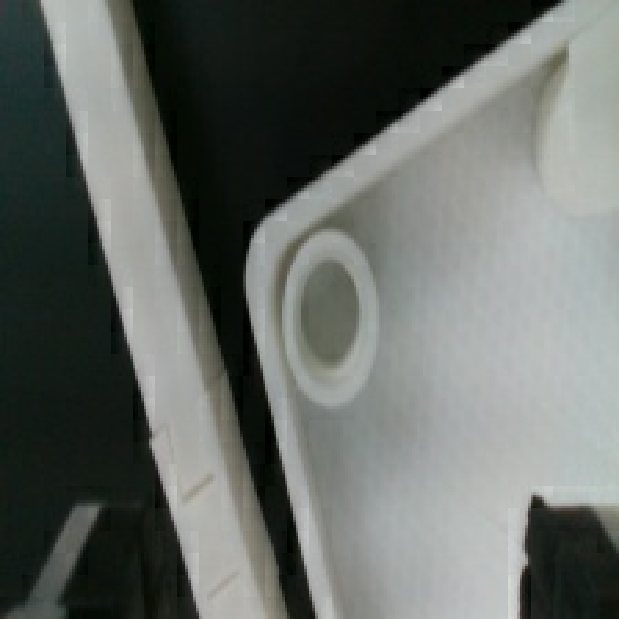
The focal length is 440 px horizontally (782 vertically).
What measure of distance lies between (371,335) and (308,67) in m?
0.066

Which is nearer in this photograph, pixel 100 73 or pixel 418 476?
pixel 100 73

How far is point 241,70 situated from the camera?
17.4 cm

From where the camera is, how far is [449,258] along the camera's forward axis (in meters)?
0.174

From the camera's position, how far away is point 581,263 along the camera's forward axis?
17.3 cm

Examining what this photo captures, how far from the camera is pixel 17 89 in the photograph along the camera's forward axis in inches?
6.83

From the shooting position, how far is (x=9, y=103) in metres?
0.174

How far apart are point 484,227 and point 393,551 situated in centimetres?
8.2

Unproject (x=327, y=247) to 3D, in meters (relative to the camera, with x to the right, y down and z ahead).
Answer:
(0.005, -0.011, 0.152)

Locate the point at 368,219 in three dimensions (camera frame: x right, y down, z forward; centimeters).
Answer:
(2.2, -1.9, 17.3)

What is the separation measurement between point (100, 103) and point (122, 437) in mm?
75

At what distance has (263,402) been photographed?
177 mm

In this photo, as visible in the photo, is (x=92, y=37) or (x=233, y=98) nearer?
(x=92, y=37)

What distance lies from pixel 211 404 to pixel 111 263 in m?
0.043

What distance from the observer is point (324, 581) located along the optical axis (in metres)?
0.157

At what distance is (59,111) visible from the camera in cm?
17.3

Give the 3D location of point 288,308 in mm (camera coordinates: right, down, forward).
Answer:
(-9, 1, 152)

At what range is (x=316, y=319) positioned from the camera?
174 millimetres

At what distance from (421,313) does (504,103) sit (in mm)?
56

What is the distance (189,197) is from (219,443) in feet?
0.192

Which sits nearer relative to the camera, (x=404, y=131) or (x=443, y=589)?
(x=404, y=131)
